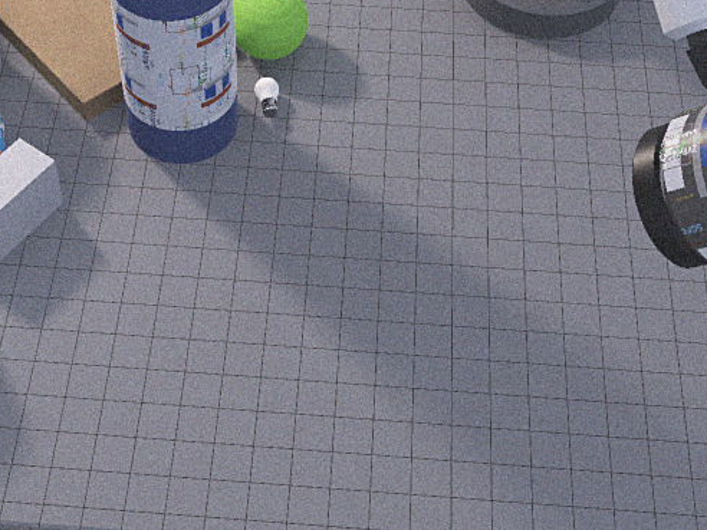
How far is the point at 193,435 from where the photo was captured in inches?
34.39

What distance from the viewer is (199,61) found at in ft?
3.01

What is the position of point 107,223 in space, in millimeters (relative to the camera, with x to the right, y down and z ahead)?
(-186, -31, 970)

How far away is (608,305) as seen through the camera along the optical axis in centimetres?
95.0

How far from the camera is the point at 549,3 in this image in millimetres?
1076

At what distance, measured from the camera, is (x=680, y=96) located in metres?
1.07

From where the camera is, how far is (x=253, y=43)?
3.403 ft

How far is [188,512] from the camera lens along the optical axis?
0.84 metres

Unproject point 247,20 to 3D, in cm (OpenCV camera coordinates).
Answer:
(-8.4, -19.6, 102.9)

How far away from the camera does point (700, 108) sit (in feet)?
2.02

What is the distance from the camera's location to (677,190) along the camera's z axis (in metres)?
0.60
